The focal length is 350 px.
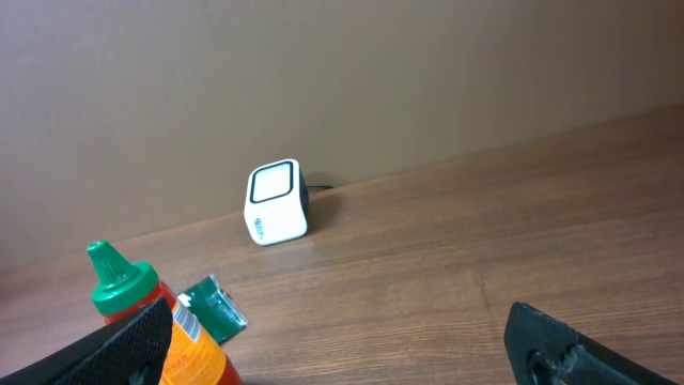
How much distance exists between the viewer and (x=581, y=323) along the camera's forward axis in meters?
0.269

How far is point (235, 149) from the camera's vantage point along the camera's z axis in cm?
62.5

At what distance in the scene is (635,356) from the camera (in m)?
0.236

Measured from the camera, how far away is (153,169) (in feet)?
2.156

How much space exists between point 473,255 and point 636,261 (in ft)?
0.449

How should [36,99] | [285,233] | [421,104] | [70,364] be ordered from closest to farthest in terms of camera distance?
[70,364] → [285,233] → [421,104] → [36,99]

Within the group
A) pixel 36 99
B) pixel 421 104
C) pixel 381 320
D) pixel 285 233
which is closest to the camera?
pixel 381 320

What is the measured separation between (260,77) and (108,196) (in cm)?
40.9

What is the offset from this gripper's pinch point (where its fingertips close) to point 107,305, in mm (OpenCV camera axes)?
(-139, 34, 112)

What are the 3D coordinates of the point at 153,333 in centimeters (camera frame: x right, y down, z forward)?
(-4.6, 3.5, 8.6)

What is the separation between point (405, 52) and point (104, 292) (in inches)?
19.14

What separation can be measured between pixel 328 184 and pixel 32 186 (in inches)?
23.85

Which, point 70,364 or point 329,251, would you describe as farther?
point 329,251

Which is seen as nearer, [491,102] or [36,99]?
[491,102]

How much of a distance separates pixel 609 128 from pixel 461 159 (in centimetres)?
22.0

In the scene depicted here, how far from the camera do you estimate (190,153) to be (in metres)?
0.636

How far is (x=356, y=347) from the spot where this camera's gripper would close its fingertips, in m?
0.245

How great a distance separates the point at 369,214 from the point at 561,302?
0.277m

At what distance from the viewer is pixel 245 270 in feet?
1.600

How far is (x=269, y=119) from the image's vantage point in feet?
1.947

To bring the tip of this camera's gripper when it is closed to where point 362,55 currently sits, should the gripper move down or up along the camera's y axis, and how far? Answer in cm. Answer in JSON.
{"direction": "up", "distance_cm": 24.5}

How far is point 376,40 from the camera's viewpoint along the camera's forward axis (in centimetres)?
52.3

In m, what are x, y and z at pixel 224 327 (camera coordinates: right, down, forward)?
(-0.127, 0.152, 0.385)

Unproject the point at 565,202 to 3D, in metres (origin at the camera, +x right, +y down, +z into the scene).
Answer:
(0.267, 0.013, 0.404)

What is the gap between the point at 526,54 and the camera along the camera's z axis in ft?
1.690

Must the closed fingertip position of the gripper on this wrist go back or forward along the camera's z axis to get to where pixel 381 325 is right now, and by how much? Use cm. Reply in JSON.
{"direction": "forward", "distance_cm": 23.3}

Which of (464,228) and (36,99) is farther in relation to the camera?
(36,99)
